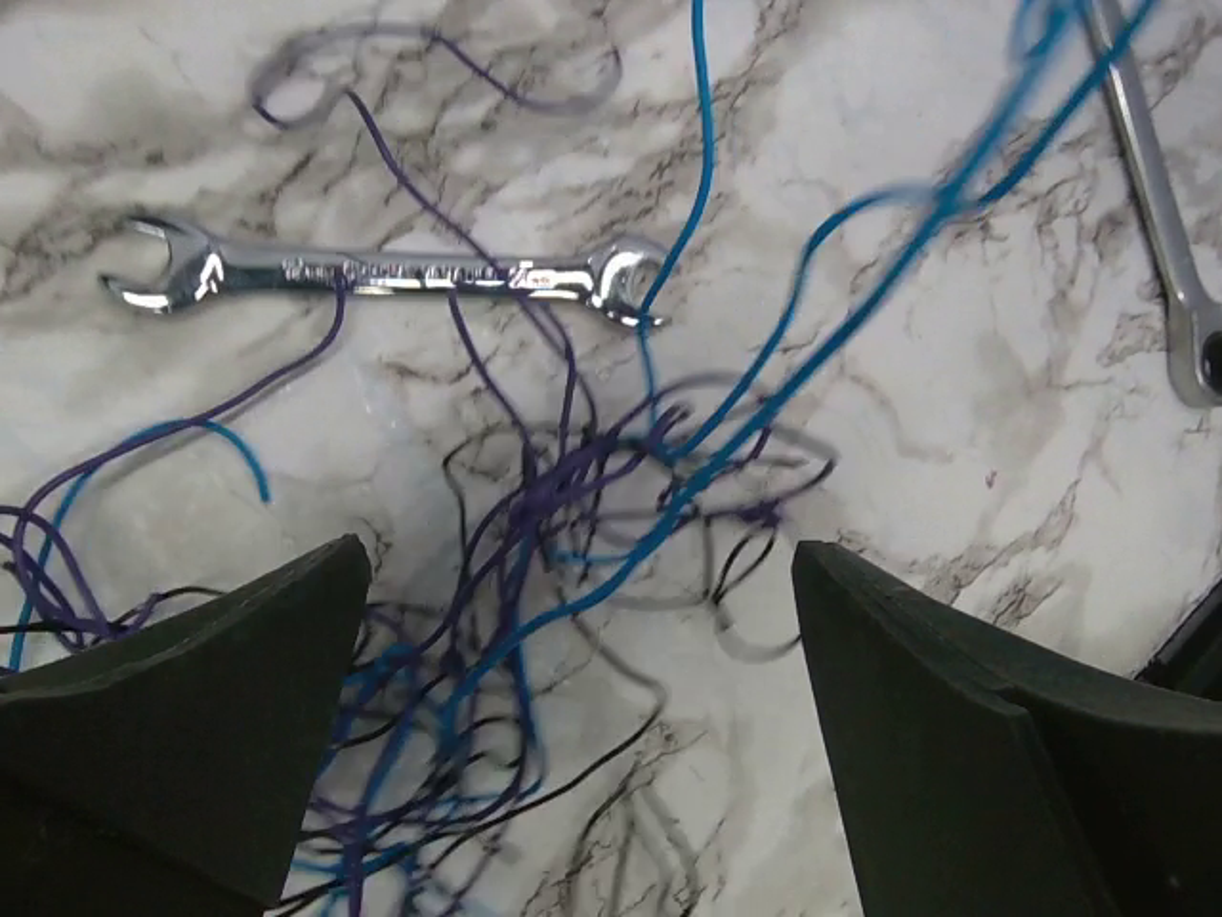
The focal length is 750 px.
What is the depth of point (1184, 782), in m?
0.048
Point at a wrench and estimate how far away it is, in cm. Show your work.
Pixel: (210, 266)
Edges: (167, 265), (646, 287)
Size in the image = √((646 - 167)² + (287 - 265)²) = 480 px
True size ≈ 12.7 cm
Depth = focal length · true size / size in the image = 750 · 12.7 / 480 = 19.8 cm
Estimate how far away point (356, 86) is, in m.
0.201
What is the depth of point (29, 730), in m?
0.063
